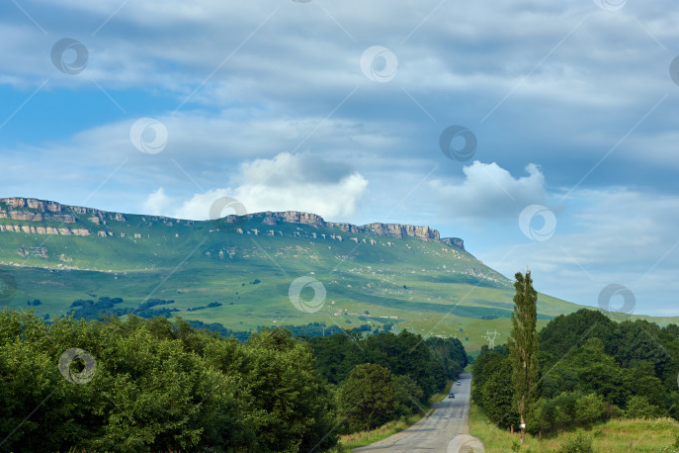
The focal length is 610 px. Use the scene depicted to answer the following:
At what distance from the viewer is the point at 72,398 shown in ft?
92.0

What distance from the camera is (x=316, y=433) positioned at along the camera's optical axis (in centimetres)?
4967

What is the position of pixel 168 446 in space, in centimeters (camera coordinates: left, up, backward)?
(850, -1096, -3040)

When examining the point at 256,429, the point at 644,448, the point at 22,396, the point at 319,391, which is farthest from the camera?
the point at 644,448

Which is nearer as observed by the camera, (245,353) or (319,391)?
(245,353)

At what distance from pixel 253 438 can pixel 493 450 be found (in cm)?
2884

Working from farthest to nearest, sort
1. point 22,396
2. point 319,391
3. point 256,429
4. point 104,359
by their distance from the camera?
1. point 319,391
2. point 256,429
3. point 104,359
4. point 22,396

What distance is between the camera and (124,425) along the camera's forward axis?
28541 mm

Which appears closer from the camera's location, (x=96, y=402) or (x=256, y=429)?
(x=96, y=402)

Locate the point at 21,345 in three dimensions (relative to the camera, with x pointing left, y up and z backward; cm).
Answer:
(1459, -548, -2835)

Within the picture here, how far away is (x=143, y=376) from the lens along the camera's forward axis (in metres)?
31.9

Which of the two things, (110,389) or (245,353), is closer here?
(110,389)

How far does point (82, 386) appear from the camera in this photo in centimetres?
2851

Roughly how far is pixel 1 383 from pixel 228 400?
1450 centimetres

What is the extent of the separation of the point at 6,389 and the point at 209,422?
11049 millimetres

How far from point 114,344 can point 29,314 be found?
448 cm

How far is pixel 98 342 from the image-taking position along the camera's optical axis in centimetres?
3182

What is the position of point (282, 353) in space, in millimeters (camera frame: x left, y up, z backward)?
(4574, -10194, -48640)

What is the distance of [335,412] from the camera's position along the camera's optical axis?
5982cm

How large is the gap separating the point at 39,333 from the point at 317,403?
981 inches

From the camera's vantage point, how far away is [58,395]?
2673 centimetres

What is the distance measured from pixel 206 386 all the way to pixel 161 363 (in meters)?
2.81

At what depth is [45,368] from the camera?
26.7m
